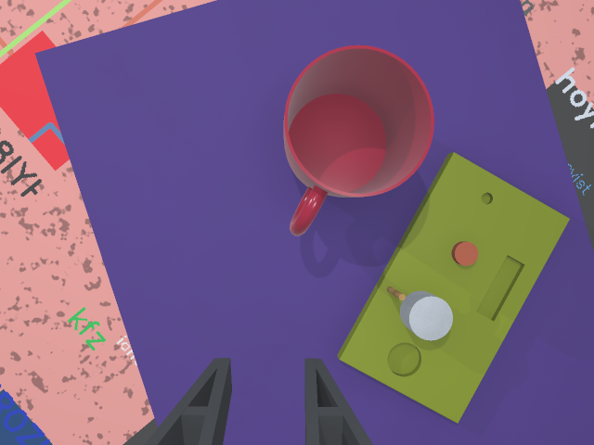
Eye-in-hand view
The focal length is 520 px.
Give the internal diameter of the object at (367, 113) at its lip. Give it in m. 0.08
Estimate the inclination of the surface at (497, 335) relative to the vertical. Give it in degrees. 90
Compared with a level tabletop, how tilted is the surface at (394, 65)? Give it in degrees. 89
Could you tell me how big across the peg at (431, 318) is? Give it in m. 0.03
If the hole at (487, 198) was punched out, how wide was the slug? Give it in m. 0.01
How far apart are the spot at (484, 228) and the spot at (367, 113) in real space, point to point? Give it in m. 0.13
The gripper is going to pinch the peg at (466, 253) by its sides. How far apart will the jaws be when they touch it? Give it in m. 0.02
